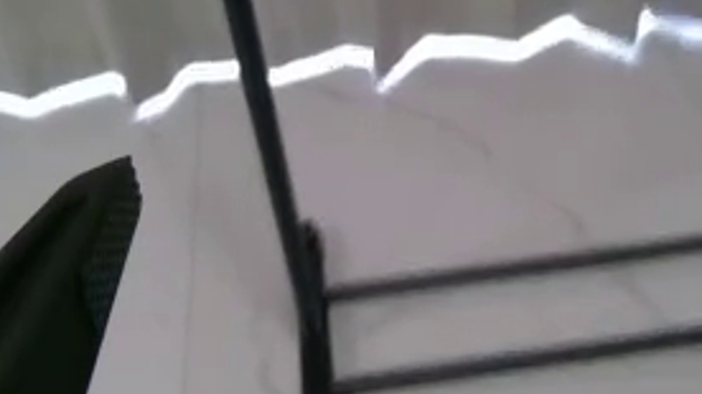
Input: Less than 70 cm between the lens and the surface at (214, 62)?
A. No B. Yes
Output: A. No
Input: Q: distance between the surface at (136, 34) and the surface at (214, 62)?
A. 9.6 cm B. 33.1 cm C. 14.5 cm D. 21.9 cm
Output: C. 14.5 cm
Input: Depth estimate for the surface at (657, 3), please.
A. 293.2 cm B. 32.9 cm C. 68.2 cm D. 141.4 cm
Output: D. 141.4 cm
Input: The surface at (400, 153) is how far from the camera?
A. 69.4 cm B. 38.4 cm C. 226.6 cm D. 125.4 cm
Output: D. 125.4 cm
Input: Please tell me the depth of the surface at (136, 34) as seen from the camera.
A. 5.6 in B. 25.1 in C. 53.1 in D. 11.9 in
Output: C. 53.1 in
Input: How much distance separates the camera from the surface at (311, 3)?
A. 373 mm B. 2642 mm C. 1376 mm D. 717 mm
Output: C. 1376 mm
